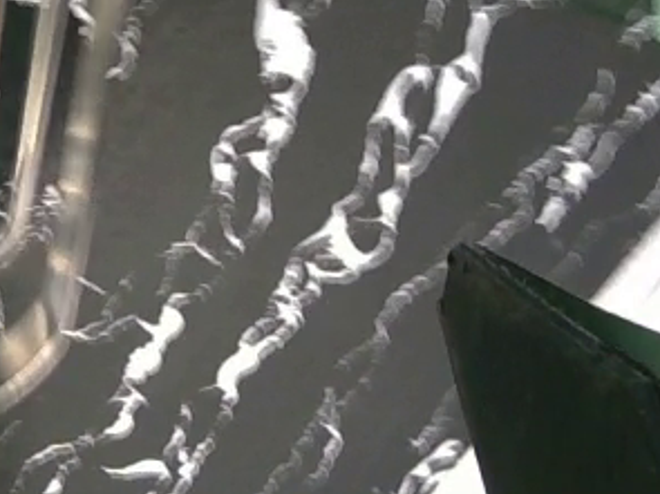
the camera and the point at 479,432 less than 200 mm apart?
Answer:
yes
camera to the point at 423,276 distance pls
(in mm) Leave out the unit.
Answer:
322
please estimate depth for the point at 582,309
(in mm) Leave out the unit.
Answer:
116
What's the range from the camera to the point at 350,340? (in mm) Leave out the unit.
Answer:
324
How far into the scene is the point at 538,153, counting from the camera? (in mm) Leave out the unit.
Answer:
315
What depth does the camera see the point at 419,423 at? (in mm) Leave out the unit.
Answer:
360
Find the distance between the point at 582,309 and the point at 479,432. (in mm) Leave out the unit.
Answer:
30
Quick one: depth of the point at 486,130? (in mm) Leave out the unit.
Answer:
302
